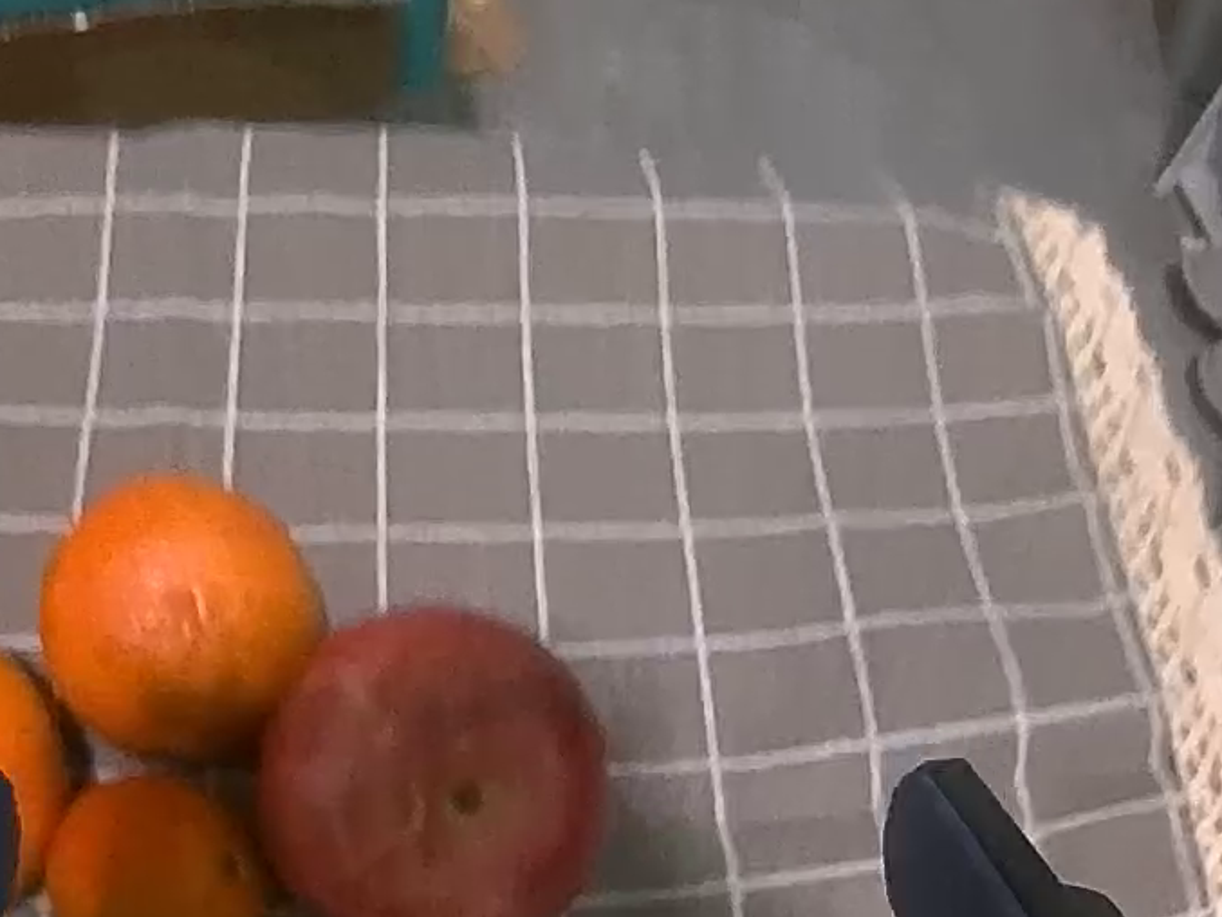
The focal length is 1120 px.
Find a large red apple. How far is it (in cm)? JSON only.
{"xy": [435, 753], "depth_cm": 20.0}
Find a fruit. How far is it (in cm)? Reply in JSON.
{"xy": [175, 598], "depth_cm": 22.1}
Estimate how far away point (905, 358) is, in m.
0.311
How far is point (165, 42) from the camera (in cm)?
48.2
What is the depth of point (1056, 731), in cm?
25.3
